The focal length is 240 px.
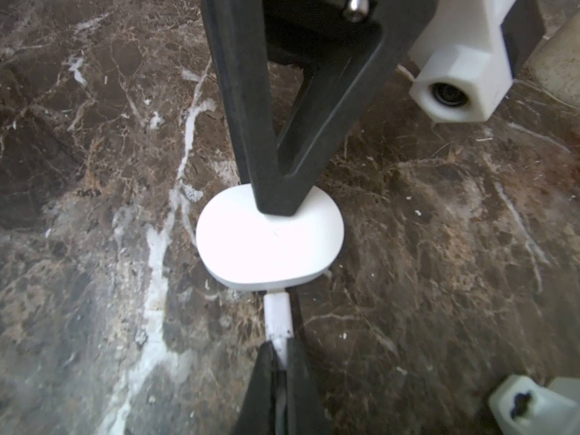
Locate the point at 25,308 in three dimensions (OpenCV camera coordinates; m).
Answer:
(-0.110, 0.035, 0.097)

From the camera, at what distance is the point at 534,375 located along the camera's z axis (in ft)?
0.360

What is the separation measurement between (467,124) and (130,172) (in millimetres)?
215

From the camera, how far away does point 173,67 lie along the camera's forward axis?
0.163 meters

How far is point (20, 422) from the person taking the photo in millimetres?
83

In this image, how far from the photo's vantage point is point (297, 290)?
0.368 feet

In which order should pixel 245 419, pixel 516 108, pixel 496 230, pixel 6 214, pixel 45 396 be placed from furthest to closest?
pixel 516 108
pixel 496 230
pixel 6 214
pixel 45 396
pixel 245 419

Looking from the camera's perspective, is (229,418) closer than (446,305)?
Yes

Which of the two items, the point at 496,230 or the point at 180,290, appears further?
the point at 496,230

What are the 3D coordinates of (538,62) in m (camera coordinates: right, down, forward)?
(0.194, -0.114, 0.197)

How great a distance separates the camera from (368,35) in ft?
0.247

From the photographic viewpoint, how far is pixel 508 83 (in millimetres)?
113

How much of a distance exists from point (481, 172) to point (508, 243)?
0.142 ft

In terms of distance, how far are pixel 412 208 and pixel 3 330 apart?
19.3 centimetres

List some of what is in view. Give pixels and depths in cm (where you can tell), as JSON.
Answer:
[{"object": "white headset case", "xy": [270, 241], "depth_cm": 9.3}, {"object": "thin white cord", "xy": [281, 352]}]

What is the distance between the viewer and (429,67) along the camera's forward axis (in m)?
0.117

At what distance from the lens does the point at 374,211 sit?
134mm

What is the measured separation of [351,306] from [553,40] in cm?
24.9
